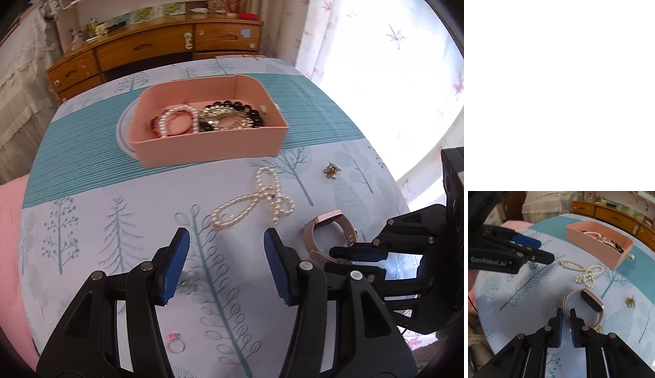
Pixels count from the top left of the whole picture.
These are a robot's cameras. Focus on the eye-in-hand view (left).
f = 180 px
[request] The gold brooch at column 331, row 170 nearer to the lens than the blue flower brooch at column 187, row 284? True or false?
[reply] false
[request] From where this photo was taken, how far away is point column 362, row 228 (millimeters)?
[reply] 171 mm
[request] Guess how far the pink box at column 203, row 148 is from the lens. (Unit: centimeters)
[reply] 18.7 cm
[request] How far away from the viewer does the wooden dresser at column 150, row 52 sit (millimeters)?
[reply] 618 mm
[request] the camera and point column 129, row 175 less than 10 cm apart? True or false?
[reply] false
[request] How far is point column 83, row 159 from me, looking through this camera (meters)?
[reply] 0.202 m
